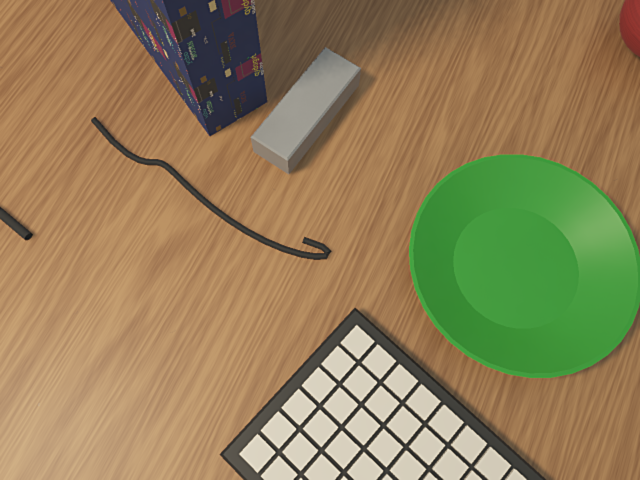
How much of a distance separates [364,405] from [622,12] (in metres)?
0.37

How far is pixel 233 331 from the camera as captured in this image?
39.8 centimetres

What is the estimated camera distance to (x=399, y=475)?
1.162 ft

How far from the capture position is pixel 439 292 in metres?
0.40

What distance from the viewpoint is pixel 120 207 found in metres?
0.43

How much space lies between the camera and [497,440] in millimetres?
364

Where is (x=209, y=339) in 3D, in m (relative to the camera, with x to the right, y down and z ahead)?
(-0.077, 0.069, 0.396)

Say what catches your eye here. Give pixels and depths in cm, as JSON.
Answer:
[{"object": "plate", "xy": [525, 266], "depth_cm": 41.2}]

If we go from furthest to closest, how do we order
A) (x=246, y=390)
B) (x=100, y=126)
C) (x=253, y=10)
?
1. (x=100, y=126)
2. (x=246, y=390)
3. (x=253, y=10)

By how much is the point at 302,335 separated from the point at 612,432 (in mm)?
218

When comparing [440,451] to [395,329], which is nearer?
[440,451]

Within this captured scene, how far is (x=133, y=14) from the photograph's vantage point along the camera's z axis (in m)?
0.42

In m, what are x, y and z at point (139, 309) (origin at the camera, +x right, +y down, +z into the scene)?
(-0.128, 0.049, 0.402)

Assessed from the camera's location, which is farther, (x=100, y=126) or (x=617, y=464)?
(x=100, y=126)

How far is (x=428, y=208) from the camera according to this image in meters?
0.41

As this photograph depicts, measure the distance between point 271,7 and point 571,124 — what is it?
26.7 cm

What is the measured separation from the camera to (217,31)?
1.150 ft

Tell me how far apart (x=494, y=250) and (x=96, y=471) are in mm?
311
